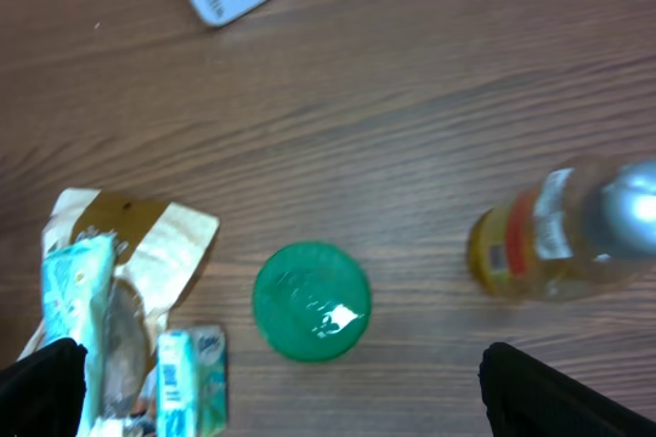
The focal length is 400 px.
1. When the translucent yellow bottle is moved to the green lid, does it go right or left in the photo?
left
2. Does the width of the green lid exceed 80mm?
no
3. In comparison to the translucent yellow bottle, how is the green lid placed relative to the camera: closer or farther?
farther
